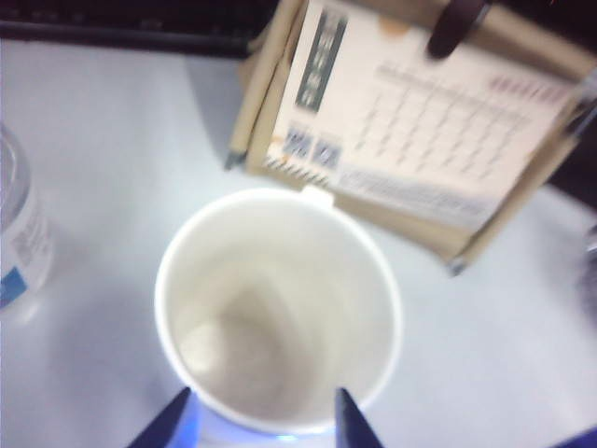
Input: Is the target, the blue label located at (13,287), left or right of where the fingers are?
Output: Left
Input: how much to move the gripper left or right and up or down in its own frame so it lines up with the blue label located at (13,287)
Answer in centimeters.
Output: Left: 13.4 centimeters and down: 4.7 centimeters
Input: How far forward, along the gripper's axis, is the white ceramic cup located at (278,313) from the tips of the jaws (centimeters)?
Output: 11.1 centimeters
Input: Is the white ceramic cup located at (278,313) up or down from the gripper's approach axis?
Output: Down
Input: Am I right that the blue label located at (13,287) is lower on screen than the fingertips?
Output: No
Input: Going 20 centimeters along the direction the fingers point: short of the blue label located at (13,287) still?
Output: No
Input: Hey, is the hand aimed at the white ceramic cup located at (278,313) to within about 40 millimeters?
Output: No
